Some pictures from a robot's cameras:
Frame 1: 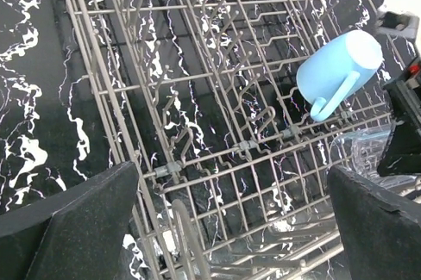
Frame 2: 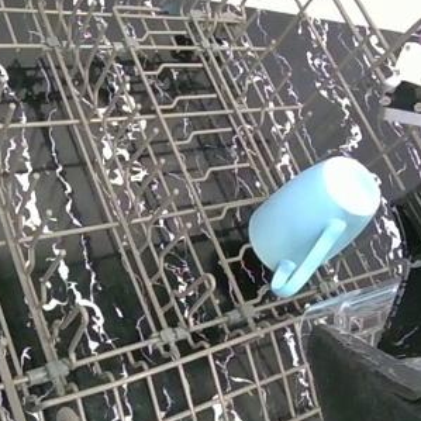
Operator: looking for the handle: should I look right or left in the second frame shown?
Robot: right
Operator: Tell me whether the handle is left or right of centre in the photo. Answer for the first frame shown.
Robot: right
